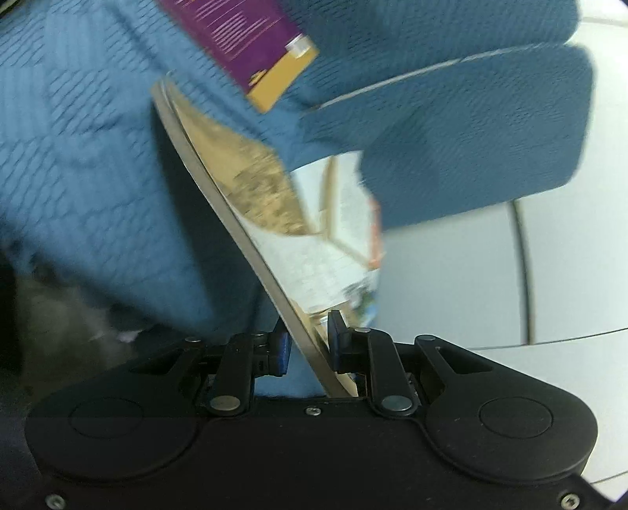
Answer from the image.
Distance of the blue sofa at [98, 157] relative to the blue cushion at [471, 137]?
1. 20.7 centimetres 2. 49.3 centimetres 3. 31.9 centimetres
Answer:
2
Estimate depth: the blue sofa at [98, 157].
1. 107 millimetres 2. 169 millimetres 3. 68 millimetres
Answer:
2
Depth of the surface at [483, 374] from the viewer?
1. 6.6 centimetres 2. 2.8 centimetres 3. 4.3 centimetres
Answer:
1
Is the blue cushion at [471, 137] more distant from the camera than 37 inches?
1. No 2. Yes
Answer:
1
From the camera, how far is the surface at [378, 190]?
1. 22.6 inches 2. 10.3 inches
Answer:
1
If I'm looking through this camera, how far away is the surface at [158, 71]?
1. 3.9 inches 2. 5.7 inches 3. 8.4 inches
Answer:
3
